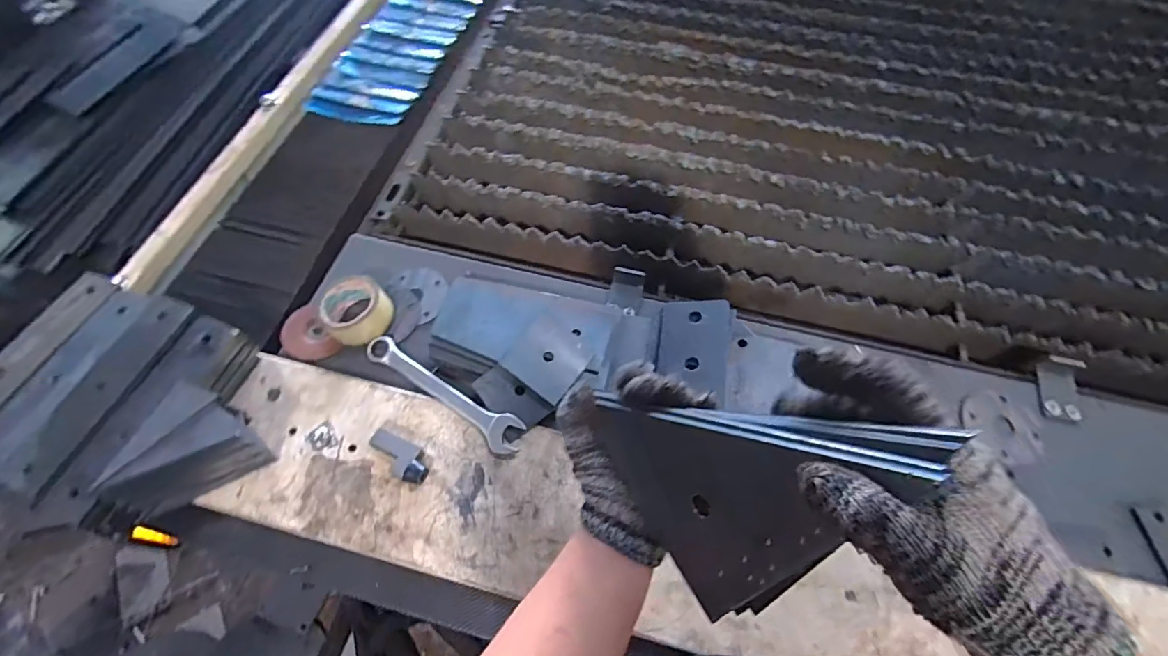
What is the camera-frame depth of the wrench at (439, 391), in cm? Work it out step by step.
Edges: (366, 352), (518, 448)
Real size across the line of sight ~ 25.6 cm
Size in pixels = sqrt((518 - 366)**2 + (448 - 352)**2) = 180 px
Focal length ~ 500 px
Depth = focal length * real size / size in pixels = 500 * 25.6 / 180 = 71.1 cm
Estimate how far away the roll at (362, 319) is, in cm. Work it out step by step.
Edges: (317, 310), (394, 310)
Real size across the line of sight ~ 11.6 cm
Size in pixels = 394 - 317 = 77 px
Depth = focal length * real size / size in pixels = 500 * 11.6 / 77 = 75.3 cm
